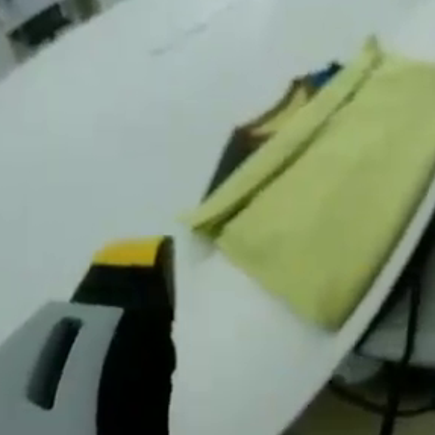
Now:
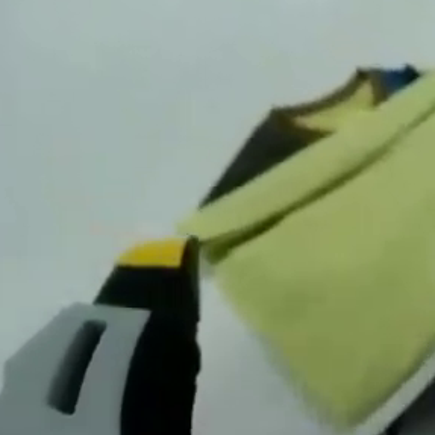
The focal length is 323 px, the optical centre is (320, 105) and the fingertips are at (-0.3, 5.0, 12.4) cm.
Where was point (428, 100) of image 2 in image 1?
[350, 85]
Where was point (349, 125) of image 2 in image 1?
[288, 123]
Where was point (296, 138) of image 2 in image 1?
[253, 144]
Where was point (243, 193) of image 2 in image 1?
[220, 191]
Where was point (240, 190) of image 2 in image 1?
[219, 189]
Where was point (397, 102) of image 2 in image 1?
[324, 94]
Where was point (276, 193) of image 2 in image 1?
[241, 185]
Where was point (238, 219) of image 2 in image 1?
[219, 206]
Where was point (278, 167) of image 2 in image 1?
[239, 168]
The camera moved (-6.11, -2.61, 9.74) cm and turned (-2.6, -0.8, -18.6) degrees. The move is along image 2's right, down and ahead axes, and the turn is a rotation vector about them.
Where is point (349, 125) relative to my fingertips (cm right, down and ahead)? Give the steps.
Same point in image 1: (288, 123)
Lens distortion: small
Without the rotation = (288, 123) rotated by (2.6, 0.8, 18.6) degrees = (291, 98)
Disparity in x = 291 - 349 = -58 px
Pixels from centre = 291 - 320 = -29 px
Depth = (focal length * move right - pixels from centre * move ahead) / disparity = (323 * (-6.11) - (-29) * 9.74) / (-58) = (-1973.53 - (-282.46)) / (-58) = -1691.07 / (-58) = 29.2 cm
Right of the camera = (x - centre x) * depth / focal length = (349 - 320) * 29.2 / 323 = 2.6 cm
Down from the camera = (y - centre y) * depth / focal length = (125 - 105) * 29.2 / 323 = 1.8 cm
Offset = (right, down, depth) - fingertips = (2.6, 1.8, 29.2) - (-0.3, 5.0, 12.4) = (2.9, -3.2, 16.8) cm
Is that point where the fingertips would close? no
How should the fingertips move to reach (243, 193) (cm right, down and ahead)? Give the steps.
Same point in image 1: (220, 191)
Lens distortion: small
Without the rotation = (220, 191) rotated by (2.6, 0.8, 18.6) degrees = (206, 140)
Disparity in y = 140 - 193 = -53 px
Pixels from centre = 140 - 105 = 35 px
Depth = (focal length * move down - pixels from centre * move ahead) / disparity = (323 * (-2.61) - 35 * 9.74) / (-53) = (-843.03 - 340.9) / (-53) = -1183.93 / (-53) = 22.3 cm
Right of the camera: about -5.6 cm
Down from the camera: about 6.4 cm
Offset = (right, down, depth) - fingertips = (-5.6, 6.4, 22.3) - (-0.3, 5.0, 12.4) = (-5.3, 1.4, 9.9) cm
Is that point where the fingertips would close? no
